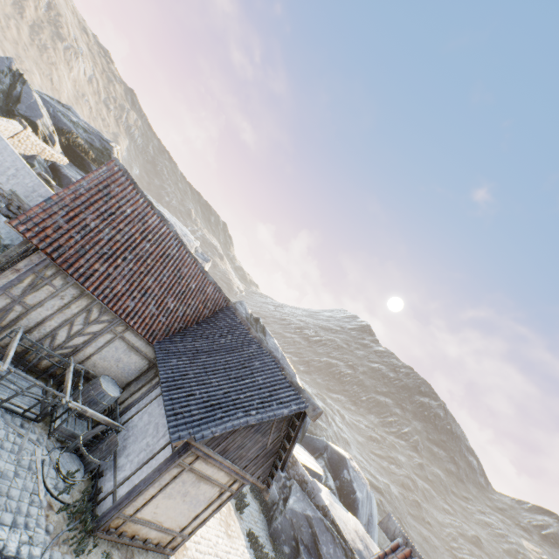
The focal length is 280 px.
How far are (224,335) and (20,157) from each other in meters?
11.3

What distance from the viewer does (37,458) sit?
6844 mm

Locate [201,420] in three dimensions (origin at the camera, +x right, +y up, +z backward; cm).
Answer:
(-203, -367, -727)

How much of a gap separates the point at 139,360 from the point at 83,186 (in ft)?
20.1

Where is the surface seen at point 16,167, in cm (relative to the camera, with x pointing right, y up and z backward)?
(-1093, 466, -1160)

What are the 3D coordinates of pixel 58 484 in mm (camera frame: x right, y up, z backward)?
(-5477, -5067, -6914)

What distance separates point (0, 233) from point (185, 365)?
9.86m

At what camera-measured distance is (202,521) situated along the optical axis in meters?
8.57

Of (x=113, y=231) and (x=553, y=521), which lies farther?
(x=553, y=521)

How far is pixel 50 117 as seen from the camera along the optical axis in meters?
21.8

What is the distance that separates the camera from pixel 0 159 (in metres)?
11.4

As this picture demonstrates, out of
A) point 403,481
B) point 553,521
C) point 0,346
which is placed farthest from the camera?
point 553,521

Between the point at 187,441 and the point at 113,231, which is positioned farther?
the point at 113,231

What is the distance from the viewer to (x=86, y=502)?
23.2ft

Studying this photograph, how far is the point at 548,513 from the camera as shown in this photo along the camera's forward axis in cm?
7681

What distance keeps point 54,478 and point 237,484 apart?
4.86m

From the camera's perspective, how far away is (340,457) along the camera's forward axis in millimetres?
26594

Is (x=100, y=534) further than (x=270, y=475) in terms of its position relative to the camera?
No

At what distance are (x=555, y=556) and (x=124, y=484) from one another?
107 m

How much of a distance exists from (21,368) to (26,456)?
9.10ft

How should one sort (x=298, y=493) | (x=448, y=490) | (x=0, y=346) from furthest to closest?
1. (x=448, y=490)
2. (x=298, y=493)
3. (x=0, y=346)

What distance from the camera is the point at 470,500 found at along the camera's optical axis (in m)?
69.4

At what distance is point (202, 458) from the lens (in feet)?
25.1
